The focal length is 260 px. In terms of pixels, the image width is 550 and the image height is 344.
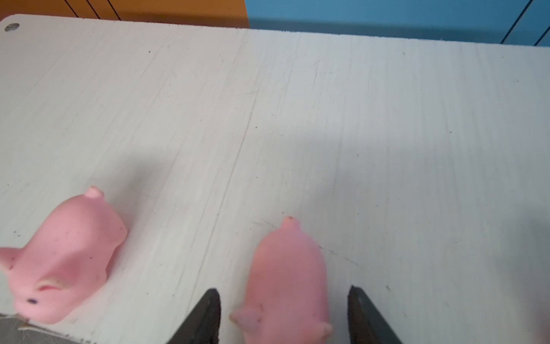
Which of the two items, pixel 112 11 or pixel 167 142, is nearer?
pixel 167 142

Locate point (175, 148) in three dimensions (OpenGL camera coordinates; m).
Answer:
(-0.057, 0.013, -0.150)

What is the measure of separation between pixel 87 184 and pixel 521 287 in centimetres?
20.9

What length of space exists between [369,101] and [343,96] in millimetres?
15

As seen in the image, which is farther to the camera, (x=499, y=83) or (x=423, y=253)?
(x=499, y=83)

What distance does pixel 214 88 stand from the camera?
16.9cm

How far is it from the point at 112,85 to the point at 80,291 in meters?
0.131

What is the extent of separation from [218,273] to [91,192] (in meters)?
0.065

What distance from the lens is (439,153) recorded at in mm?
130

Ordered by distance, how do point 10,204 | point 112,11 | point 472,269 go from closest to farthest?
point 472,269, point 10,204, point 112,11

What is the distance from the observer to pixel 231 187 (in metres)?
0.135

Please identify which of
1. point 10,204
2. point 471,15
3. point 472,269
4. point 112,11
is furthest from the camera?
point 112,11

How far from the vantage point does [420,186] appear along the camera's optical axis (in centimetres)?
12.3

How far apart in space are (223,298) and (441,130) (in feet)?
0.443

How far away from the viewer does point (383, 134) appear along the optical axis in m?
0.139

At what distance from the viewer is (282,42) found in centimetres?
18.3

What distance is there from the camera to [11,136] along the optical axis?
168 millimetres

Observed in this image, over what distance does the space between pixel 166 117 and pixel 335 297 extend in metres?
0.134

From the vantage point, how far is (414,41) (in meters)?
0.169

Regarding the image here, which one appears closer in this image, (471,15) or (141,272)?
(141,272)

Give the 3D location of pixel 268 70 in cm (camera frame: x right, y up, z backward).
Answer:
(-0.4, 6.5, -17.1)

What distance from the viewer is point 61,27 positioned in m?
0.222

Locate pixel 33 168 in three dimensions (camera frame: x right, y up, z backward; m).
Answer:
(-0.141, 0.002, -0.155)
